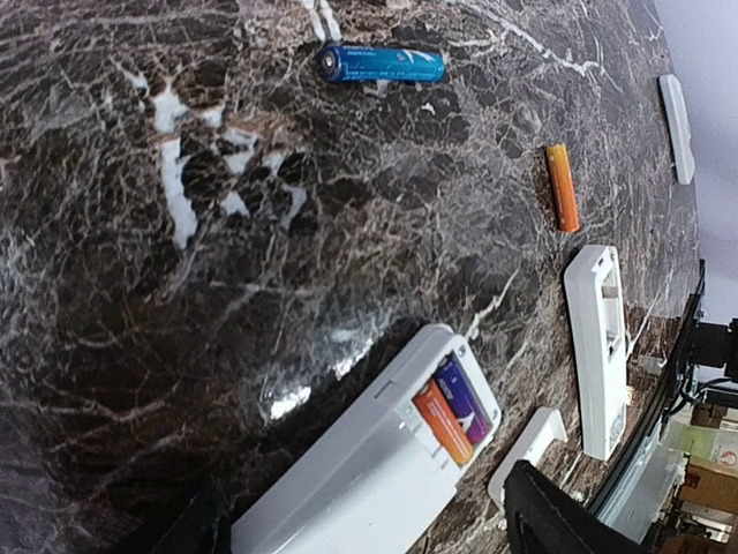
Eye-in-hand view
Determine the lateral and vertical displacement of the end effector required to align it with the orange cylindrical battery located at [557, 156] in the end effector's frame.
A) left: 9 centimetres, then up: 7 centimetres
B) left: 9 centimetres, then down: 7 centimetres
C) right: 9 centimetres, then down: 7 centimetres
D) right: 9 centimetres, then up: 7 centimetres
D)
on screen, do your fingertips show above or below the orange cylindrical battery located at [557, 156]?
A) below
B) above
A)
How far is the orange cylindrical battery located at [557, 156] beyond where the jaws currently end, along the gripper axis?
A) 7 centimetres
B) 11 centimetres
B)
